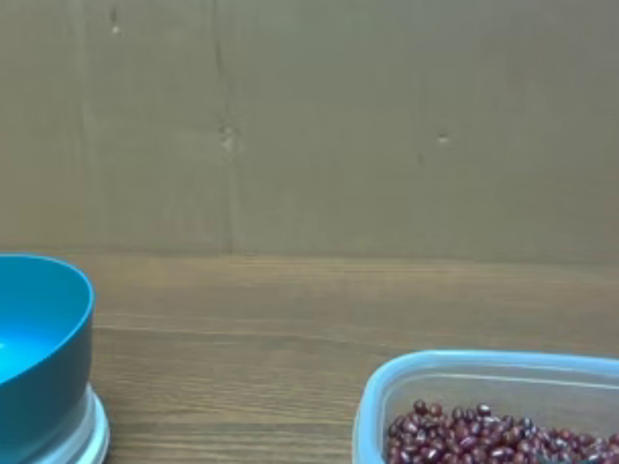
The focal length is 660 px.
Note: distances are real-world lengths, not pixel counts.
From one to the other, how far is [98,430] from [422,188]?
14.47 inches

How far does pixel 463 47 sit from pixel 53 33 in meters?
0.368

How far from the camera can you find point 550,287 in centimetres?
58.4

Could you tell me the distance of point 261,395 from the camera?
43.6 cm

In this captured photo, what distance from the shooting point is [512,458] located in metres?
0.316

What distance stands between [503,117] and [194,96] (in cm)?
26.9

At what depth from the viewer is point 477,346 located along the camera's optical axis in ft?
1.624

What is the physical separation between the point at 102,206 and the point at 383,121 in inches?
11.56

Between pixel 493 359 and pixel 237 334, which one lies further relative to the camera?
pixel 237 334

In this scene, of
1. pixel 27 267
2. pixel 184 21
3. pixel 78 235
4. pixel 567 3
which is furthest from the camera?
pixel 78 235

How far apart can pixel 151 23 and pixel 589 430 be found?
18.63 inches

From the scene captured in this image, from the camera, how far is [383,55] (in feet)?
1.897

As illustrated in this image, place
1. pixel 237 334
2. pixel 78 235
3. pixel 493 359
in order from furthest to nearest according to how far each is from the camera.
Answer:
pixel 78 235 > pixel 237 334 > pixel 493 359

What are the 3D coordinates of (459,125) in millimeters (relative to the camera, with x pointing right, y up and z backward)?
(123, 89, -590)

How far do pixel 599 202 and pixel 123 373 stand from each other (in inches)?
16.45

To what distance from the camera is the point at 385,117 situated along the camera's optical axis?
1.954 ft

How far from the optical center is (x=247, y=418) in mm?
414

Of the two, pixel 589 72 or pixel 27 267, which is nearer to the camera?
pixel 27 267

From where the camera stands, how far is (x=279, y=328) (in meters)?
0.522

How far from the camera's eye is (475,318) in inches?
21.04

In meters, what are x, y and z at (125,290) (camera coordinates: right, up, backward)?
(-0.170, -0.053, -0.591)

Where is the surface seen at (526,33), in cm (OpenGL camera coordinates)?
(16.7, 15.5, -55.9)

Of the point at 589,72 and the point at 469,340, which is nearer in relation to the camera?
the point at 469,340
